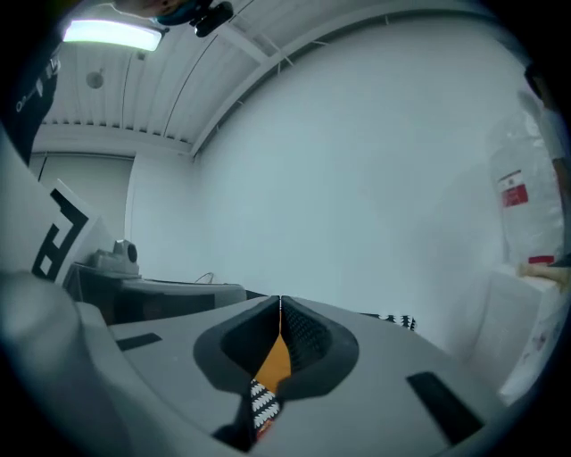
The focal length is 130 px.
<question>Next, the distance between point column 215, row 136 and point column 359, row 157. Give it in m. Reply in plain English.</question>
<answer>The 3D distance between point column 215, row 136 and point column 359, row 157 comes to 1.791 meters.</answer>
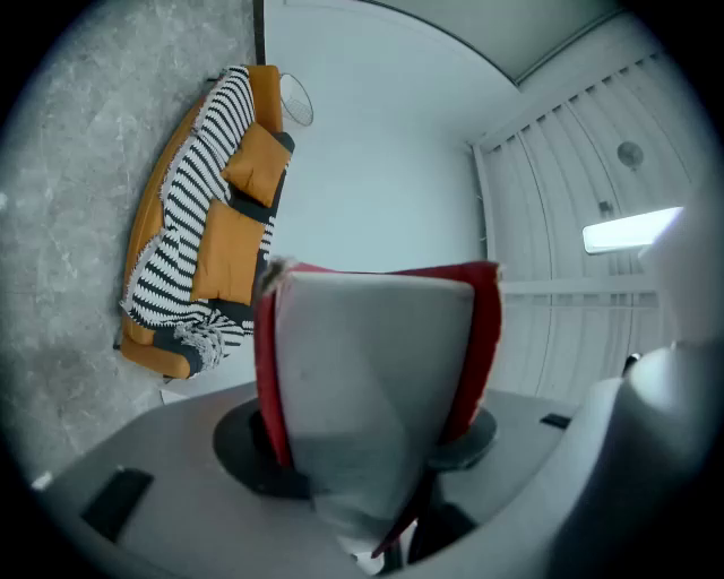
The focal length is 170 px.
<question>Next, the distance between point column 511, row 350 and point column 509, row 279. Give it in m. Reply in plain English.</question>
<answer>The 3D distance between point column 511, row 350 and point column 509, row 279 comes to 0.632 meters.</answer>
